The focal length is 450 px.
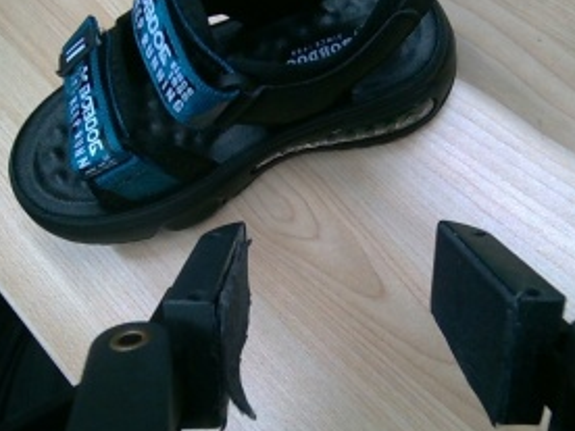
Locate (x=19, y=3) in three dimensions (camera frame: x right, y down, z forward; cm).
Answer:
(-15.0, -11.9, 26.0)

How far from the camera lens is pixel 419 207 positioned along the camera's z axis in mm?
192

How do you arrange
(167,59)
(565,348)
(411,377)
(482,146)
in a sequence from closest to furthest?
(565,348), (167,59), (411,377), (482,146)

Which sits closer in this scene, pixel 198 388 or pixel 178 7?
pixel 198 388

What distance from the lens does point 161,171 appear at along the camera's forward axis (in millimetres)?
169

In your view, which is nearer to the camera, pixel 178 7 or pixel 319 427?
pixel 178 7

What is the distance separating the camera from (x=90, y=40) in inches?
6.65

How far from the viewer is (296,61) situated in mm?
187

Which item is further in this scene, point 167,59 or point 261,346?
point 261,346

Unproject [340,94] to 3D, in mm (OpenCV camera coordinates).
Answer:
(21, -47, 178)

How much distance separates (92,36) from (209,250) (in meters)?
0.119

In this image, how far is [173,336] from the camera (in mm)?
75

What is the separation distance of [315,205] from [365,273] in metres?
0.037

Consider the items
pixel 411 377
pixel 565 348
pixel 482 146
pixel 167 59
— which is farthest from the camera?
pixel 482 146

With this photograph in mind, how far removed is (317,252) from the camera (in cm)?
19.4

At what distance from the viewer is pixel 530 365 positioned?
7.1 centimetres

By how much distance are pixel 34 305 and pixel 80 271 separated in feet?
0.083

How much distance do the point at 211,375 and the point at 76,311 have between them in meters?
0.153

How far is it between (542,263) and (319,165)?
10.1 centimetres

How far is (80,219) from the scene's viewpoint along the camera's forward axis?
179mm

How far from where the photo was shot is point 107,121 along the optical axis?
0.152m

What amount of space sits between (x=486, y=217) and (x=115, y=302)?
0.164 meters

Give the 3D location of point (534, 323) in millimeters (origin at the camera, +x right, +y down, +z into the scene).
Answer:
(39, 17, 70)
